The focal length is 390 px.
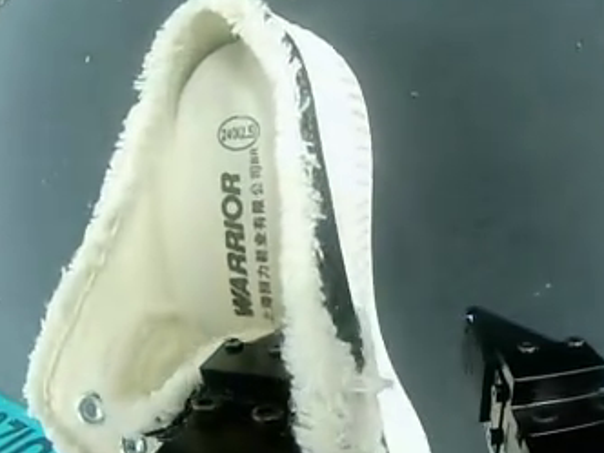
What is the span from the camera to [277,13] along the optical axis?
0.14 metres

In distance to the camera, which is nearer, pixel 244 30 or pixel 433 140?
pixel 244 30

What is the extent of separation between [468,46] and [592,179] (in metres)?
0.07

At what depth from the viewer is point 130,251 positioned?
11.6 centimetres

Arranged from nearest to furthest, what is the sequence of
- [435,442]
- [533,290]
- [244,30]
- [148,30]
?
[244,30] → [533,290] → [435,442] → [148,30]

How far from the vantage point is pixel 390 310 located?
14.2 centimetres

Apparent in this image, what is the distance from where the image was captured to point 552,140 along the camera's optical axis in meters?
0.11

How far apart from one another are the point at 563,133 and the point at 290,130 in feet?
0.31

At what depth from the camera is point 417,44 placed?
123 millimetres

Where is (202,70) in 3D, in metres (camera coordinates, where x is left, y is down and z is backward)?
(0.036, -0.050, -0.119)

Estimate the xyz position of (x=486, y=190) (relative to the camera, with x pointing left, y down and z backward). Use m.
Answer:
(-0.064, -0.012, -0.122)

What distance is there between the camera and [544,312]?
120 millimetres

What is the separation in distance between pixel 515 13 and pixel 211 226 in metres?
0.14

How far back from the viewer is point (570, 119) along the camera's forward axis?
0.349ft

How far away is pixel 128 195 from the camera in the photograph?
0.371 ft

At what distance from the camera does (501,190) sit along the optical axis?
0.12m

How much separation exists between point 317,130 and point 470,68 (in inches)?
2.69

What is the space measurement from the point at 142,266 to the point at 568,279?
15.0 cm

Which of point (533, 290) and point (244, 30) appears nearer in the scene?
point (244, 30)

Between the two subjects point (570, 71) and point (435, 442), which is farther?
point (435, 442)

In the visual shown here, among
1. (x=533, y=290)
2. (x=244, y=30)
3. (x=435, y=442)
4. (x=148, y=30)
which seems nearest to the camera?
(x=244, y=30)

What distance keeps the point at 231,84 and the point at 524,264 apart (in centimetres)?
12.0

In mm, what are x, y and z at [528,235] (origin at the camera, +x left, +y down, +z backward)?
(-79, 5, -119)
